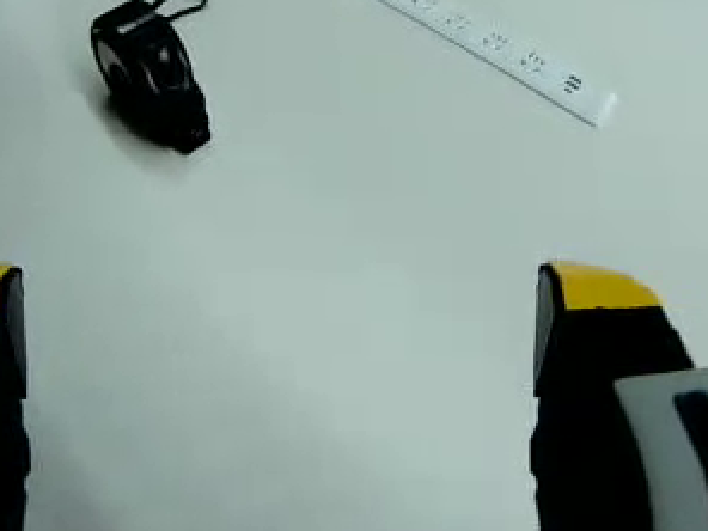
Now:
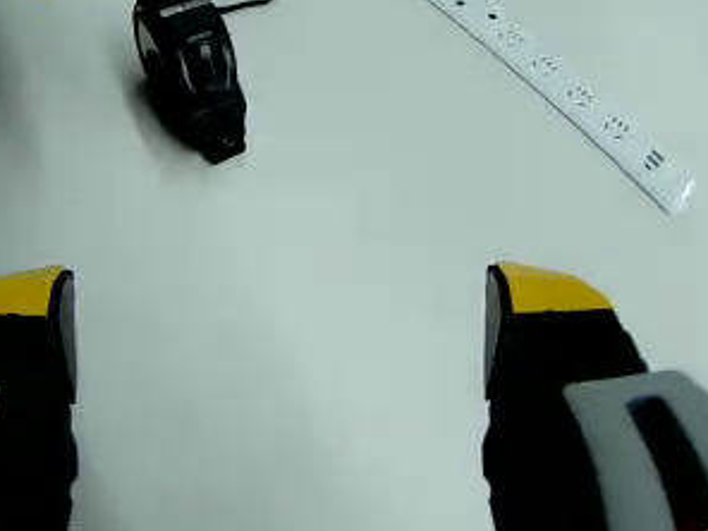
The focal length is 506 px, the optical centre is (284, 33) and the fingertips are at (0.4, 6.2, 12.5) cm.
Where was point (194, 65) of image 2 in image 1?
[157, 69]
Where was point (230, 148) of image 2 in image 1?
[199, 137]
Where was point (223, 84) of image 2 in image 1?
[183, 83]
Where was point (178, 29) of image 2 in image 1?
[137, 41]
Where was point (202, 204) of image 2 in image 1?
[178, 196]
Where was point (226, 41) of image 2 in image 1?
[178, 45]
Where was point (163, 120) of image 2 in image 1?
[132, 125]
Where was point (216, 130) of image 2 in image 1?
[184, 123]
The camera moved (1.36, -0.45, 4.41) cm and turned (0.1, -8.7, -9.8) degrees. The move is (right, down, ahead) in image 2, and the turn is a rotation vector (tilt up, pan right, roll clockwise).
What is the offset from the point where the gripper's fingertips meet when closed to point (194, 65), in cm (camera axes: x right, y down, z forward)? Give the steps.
Match in image 1: (157, 69)
Lens distortion: too large to triangulate
Depth by eye ≈ 28.2 cm
Right of the camera = (x − centre x) × depth ÷ focal length = (194 − 284) × 28.2 ÷ 506 = -5.0 cm
Down from the camera = (y − centre y) × depth ÷ focal length = (65 − 33) × 28.2 ÷ 506 = 1.8 cm
From the fingertips = (right, down, depth) − fingertips = (-5.0, 1.8, 28.2) − (0.4, 6.2, 12.5) = (-5.4, -4.4, 15.7) cm
Between the fingers? no
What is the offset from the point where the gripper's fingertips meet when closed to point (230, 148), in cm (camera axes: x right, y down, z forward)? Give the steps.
Match in image 1: (199, 137)
Lens distortion: too large to triangulate
Depth by eye ≈ 30.2 cm
Right of the camera ≈ -3.3 cm
Down from the camera ≈ 7.0 cm
From the fingertips = (right, down, depth) − fingertips = (-3.3, 7.0, 30.2) − (0.4, 6.2, 12.5) = (-3.7, 0.8, 17.7) cm
Between the fingers? no
